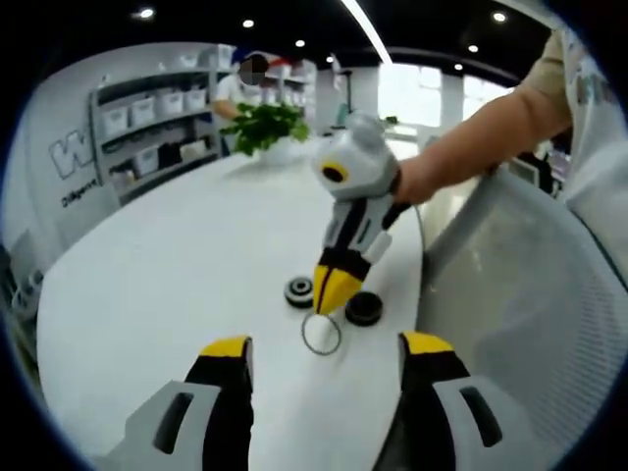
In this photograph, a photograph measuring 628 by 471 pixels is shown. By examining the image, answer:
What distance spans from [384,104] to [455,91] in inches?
70.31

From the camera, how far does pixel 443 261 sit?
29.2 cm

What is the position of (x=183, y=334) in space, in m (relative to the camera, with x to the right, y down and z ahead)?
(-0.178, 0.119, 0.209)

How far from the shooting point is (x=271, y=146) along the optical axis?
2.528 feet

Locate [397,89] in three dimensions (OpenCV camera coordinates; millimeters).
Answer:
(1716, -3406, 3530)

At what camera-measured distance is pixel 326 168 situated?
0.629 feet

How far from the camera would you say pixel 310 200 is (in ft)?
1.696

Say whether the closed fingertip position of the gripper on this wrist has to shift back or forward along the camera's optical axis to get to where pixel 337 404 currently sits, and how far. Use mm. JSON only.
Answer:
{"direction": "forward", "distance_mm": 36}

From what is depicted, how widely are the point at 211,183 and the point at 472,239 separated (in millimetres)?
862

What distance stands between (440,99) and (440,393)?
523.3 centimetres

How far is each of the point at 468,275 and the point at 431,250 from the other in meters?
0.094

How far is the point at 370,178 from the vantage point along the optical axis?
0.593 feet

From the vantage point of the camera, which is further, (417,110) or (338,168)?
(417,110)

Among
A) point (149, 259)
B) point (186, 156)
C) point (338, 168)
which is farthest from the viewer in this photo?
point (186, 156)

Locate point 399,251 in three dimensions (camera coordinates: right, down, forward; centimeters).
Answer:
(13.2, 1.6, 33.3)

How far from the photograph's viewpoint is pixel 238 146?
0.765 m

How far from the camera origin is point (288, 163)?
86.2 centimetres

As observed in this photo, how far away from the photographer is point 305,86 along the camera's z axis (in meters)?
3.293

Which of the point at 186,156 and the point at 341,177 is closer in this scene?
the point at 341,177

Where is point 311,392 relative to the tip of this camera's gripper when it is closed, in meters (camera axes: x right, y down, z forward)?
(-0.013, 0.085, 0.048)

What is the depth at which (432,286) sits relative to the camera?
0.298 meters

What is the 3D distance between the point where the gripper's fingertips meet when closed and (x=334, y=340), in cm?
10.8

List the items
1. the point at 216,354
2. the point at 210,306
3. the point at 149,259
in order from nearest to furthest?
the point at 216,354 < the point at 210,306 < the point at 149,259

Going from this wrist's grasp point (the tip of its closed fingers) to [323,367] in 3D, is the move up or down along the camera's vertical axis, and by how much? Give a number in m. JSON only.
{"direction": "down", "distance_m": 0.069}

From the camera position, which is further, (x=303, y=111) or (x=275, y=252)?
(x=303, y=111)

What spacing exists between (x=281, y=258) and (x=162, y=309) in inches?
8.43

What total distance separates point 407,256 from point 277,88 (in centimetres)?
355.4
